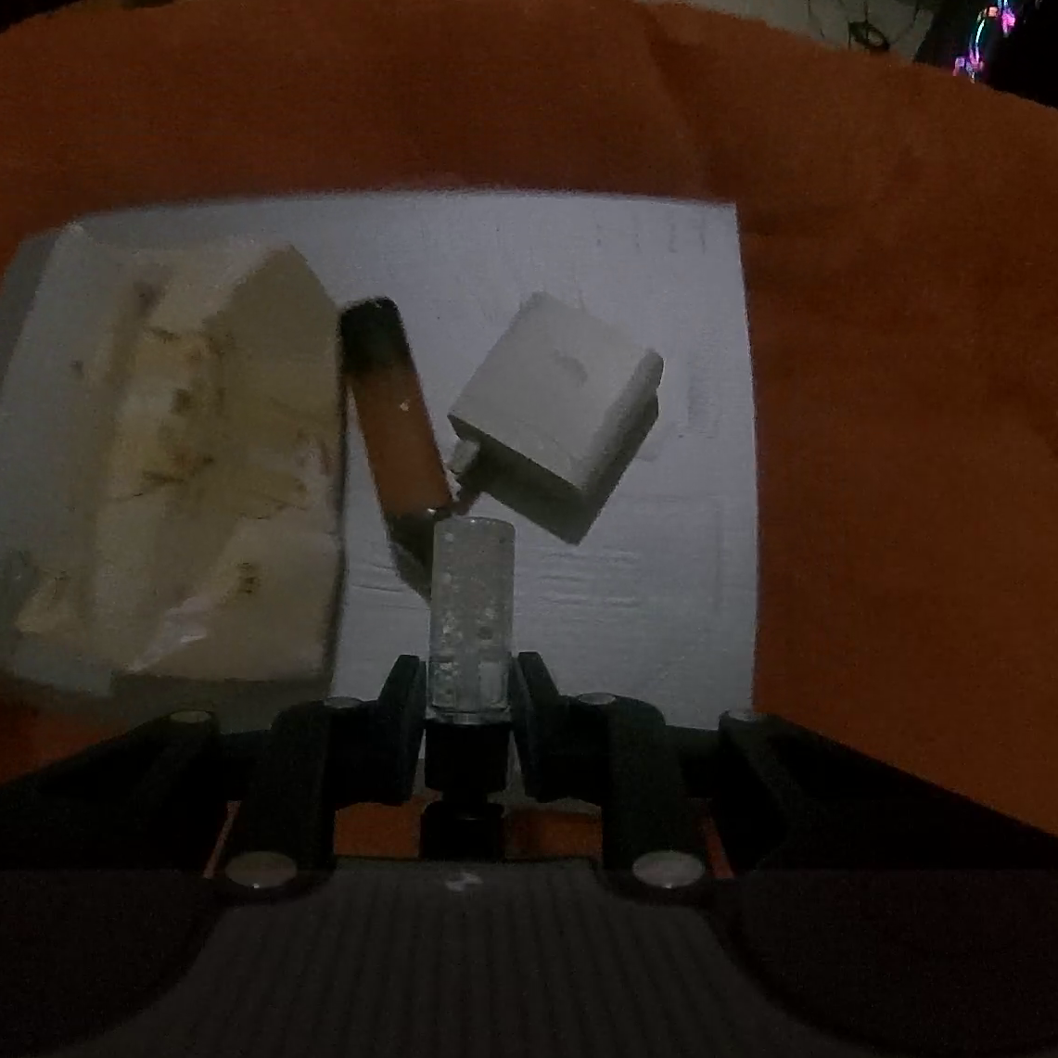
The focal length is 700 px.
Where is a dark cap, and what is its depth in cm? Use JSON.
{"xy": [374, 330], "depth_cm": 26.3}
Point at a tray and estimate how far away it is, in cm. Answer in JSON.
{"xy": [655, 625], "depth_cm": 25.0}
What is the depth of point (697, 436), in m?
0.265
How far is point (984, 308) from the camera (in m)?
0.296
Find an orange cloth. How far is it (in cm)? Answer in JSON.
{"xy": [933, 439], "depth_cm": 28.3}
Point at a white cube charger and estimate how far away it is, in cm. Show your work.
Pixel: (552, 412)
Opposite edges: (512, 469), (606, 323)
Size in the image = sqrt((606 - 512)^2 + (469 - 323)^2) = 174 px
Real size ≈ 6.6 cm
Distance = focal length * real size / size in the image = 700 * 6.6 / 174 = 26.6 cm
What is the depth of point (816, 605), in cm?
26.8
